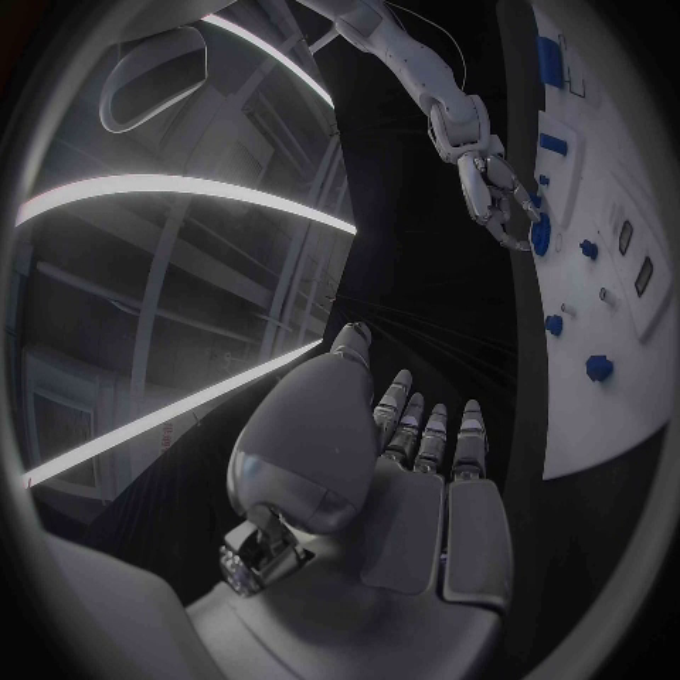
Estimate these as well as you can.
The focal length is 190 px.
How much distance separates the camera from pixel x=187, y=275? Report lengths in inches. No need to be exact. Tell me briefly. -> Pixel x=187, y=275 lies at roughly 61 in from the camera.
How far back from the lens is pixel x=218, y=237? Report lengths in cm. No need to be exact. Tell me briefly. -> From the viewpoint of this photo, pixel x=218, y=237 is 171 cm away.
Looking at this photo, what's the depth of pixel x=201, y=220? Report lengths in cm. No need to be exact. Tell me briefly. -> The z-distance from the camera to pixel x=201, y=220 is 154 cm.
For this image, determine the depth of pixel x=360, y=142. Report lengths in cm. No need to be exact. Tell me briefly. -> The distance between the lens and pixel x=360, y=142 is 109 cm.
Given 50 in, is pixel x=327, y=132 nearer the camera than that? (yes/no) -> no
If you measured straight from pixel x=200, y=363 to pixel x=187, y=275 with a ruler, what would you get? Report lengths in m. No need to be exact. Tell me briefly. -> Between pixel x=200, y=363 and pixel x=187, y=275, the distance is 0.84 m.
